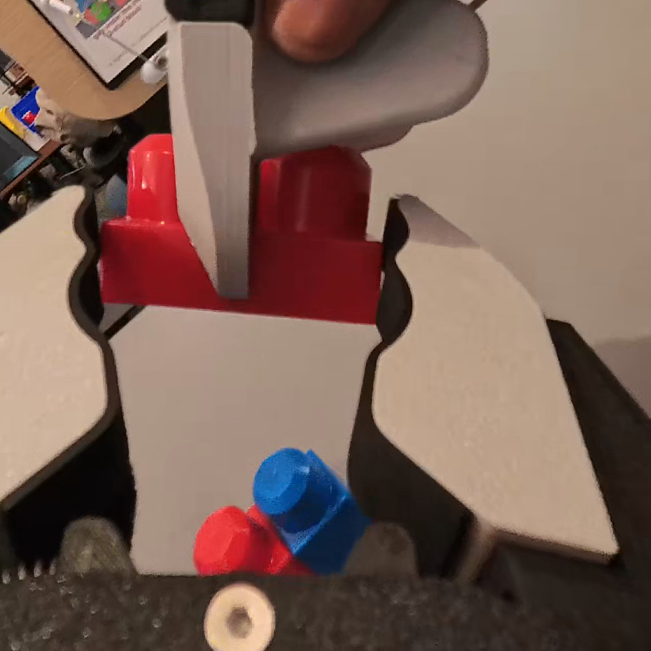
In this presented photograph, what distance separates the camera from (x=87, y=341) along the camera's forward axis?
0.262ft

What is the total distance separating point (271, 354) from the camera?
14.49 inches

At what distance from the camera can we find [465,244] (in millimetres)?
111

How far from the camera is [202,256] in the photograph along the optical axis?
0.12 m

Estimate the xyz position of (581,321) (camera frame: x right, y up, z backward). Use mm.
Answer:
(110, 6, -272)

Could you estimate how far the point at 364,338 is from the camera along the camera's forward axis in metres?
0.33

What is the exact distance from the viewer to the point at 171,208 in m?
0.12

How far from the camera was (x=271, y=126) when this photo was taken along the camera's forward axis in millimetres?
101

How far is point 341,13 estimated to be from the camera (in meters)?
0.09

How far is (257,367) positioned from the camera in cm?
36.9

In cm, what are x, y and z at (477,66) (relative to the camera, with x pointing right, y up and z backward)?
(2.7, 4.9, -10.3)
